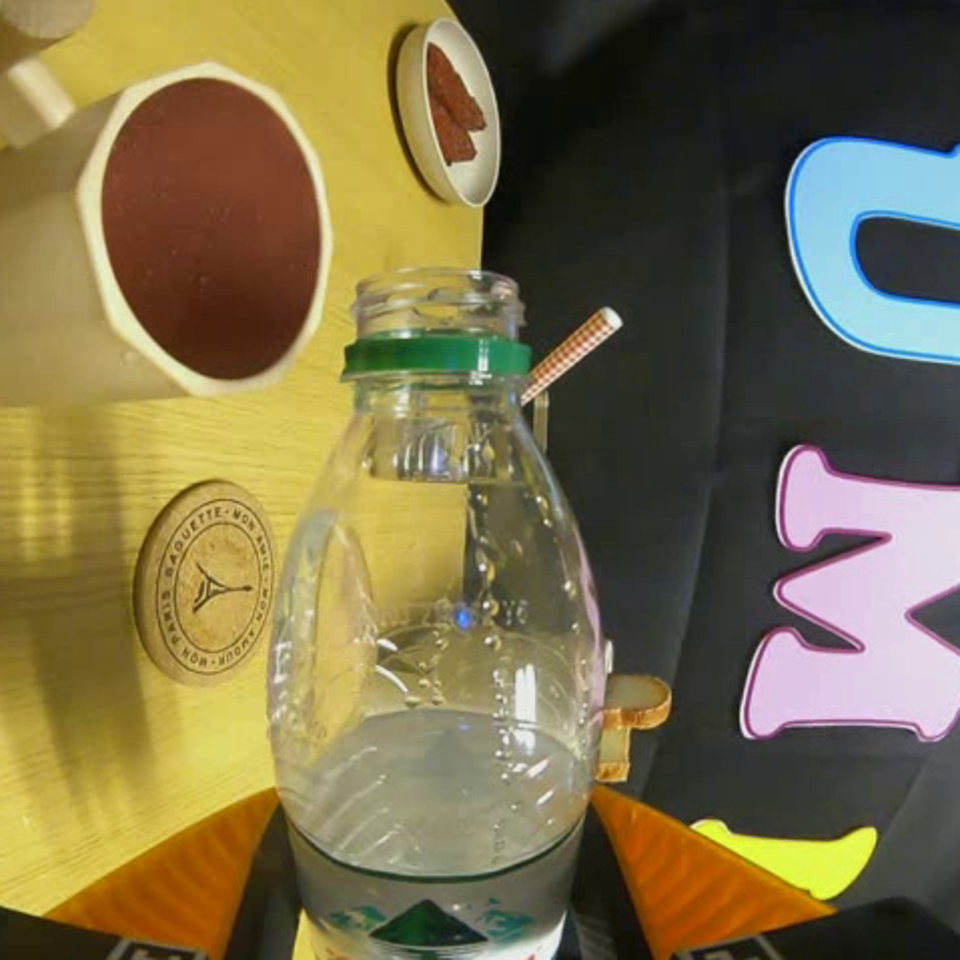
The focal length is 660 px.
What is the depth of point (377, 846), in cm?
9.6
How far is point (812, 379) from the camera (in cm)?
59.0
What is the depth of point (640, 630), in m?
0.68
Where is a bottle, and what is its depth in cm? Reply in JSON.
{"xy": [435, 658], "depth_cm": 9.6}
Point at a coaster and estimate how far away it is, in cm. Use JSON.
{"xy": [205, 582], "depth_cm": 25.6}
